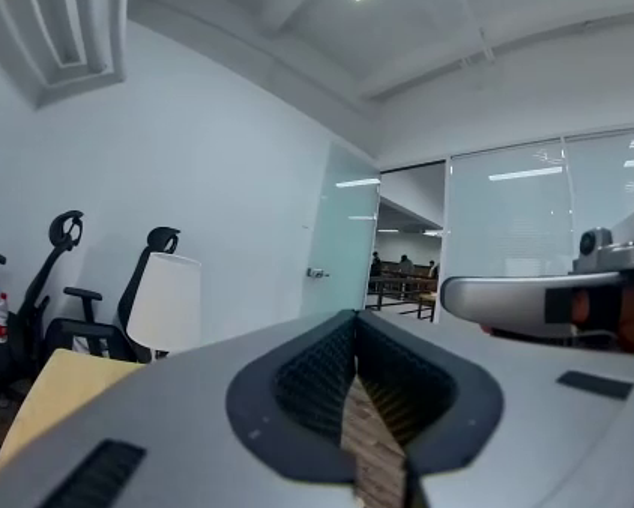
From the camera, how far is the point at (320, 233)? 7.1 ft
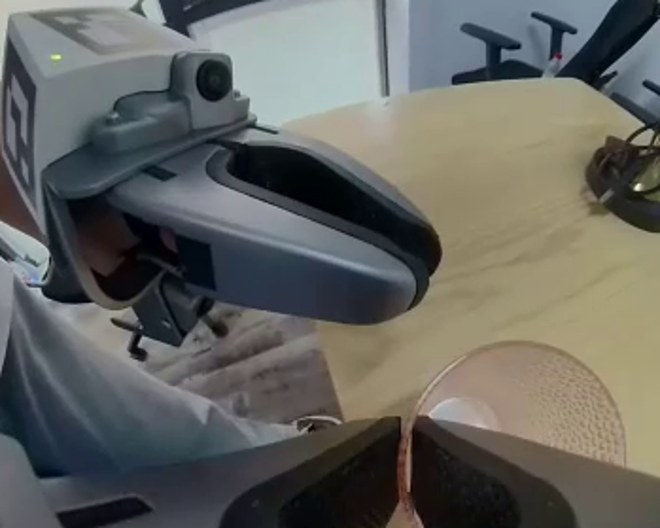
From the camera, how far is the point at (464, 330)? 0.6 ft
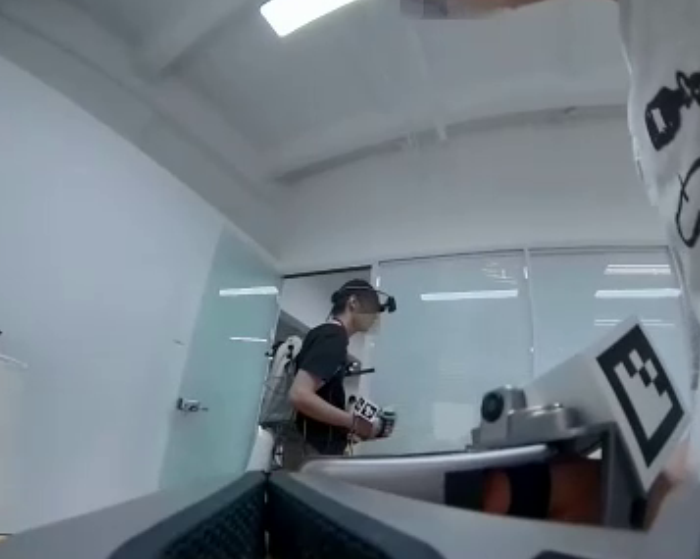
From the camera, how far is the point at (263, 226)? 9.1 ft
